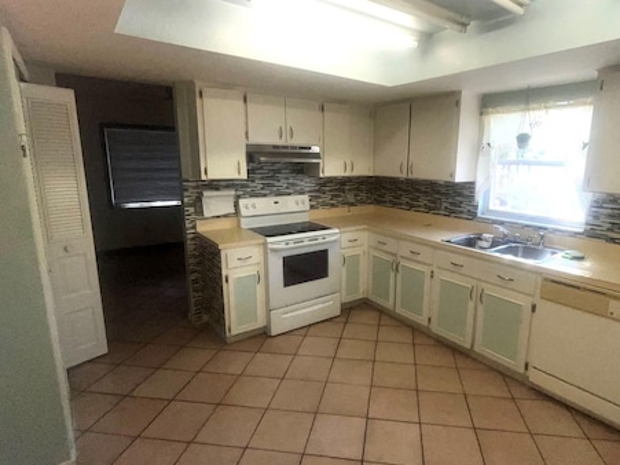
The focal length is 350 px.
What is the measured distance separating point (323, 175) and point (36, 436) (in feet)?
8.91

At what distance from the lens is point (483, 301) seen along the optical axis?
2463 mm

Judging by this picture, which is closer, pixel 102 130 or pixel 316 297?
pixel 316 297

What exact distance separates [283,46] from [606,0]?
1.72m

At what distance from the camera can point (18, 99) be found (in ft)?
5.51

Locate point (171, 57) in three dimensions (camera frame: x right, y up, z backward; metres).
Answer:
(-0.79, 1.04, -2.20)

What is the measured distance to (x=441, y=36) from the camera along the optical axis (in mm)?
2289

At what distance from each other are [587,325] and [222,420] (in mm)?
2228

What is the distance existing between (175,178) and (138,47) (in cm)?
396

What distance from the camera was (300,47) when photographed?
2319 mm

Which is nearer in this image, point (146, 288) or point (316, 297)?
point (316, 297)

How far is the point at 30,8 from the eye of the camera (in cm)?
155

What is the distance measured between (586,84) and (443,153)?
1128 millimetres

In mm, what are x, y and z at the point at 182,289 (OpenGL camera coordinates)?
(-1436, -661, -4332)

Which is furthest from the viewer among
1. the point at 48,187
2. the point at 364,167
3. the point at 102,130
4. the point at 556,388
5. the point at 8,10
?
the point at 102,130

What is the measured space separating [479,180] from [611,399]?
1903 millimetres

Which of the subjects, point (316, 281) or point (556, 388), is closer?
point (556, 388)

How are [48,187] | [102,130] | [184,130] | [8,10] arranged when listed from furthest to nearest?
1. [102,130]
2. [184,130]
3. [48,187]
4. [8,10]

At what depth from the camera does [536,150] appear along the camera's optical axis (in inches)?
105

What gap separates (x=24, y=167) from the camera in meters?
1.66

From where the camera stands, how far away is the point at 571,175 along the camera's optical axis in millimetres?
2465

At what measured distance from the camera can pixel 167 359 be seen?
112 inches

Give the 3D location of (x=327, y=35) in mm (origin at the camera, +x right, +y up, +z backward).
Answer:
(140, 1329, -2377)
